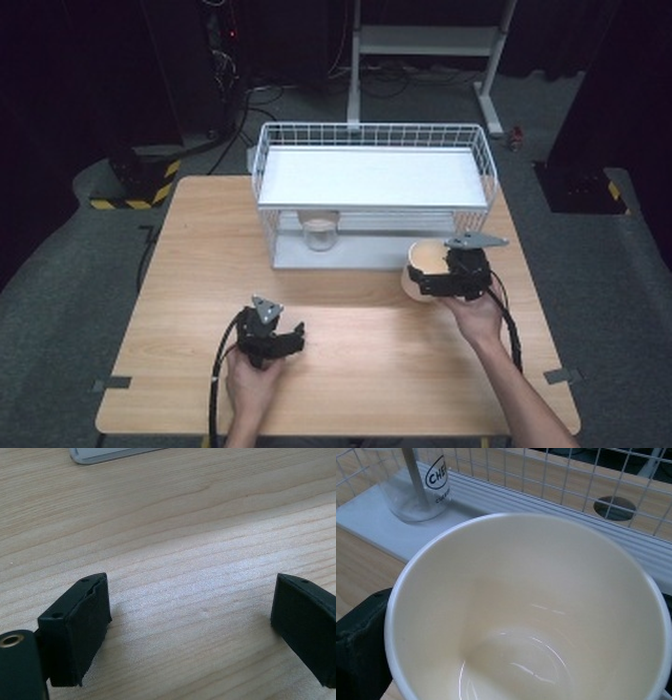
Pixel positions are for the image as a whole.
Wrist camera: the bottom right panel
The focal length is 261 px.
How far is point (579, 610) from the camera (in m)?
0.11
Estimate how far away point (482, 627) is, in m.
0.13
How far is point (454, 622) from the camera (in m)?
0.11
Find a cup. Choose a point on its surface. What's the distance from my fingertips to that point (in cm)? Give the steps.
Where the fingertips would meet: pixel (518, 606), depth ≈ 11.2 cm
Cup: pixel (532, 596), depth ≈ 12.2 cm
Ahead = object depth − fingertip depth = 12.2 − 11.2 = 1.0 cm
Right of the fingertips ≈ 0.7 cm
Down from the fingertips ≈ -0.4 cm
Total distance = √(ahead² + right² + down²) = √(1.0² + 0.7² + (-0.4)²) = 1.3 cm
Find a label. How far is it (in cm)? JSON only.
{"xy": [438, 475], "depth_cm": 25.1}
